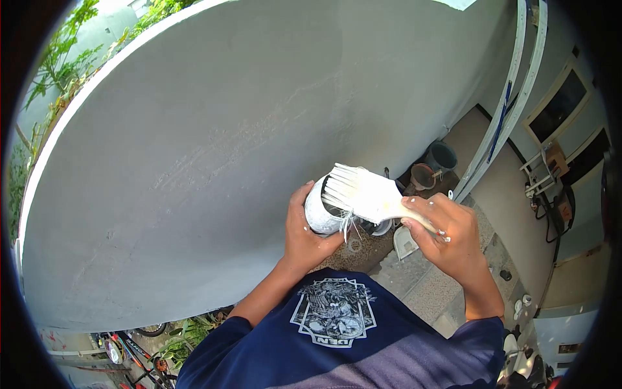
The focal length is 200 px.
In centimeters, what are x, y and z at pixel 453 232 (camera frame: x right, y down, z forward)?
(16.1, 4.0, 18.4)

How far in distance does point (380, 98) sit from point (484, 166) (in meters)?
1.203

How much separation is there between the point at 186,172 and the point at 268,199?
0.758 ft

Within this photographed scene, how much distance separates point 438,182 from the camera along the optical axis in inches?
62.88

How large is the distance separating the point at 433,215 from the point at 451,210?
0.026 metres

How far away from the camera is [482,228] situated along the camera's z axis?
1.571m

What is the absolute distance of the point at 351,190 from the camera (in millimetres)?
262

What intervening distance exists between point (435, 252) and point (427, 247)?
0.55 inches

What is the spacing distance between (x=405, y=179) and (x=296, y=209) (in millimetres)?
1630

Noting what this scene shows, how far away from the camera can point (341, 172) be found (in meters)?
0.272

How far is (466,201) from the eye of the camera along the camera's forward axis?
1.628 meters

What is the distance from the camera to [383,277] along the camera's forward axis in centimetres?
145.2

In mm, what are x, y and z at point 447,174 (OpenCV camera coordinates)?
(1477, -242, 1815)

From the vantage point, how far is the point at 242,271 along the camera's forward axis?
70.7cm

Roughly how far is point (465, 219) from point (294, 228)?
0.818 feet

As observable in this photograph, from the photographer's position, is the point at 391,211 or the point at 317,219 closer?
the point at 391,211

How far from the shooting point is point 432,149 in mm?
1570

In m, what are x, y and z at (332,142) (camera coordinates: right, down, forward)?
(0.043, -0.115, 0.409)

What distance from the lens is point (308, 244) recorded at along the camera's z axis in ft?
1.042
